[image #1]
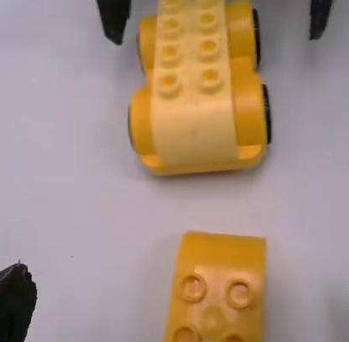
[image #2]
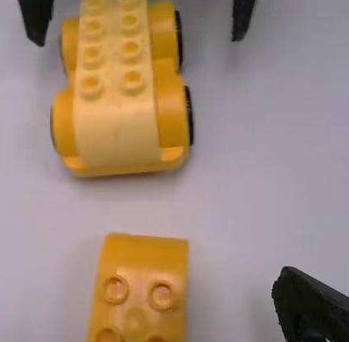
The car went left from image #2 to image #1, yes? no
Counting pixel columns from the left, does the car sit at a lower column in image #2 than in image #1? yes
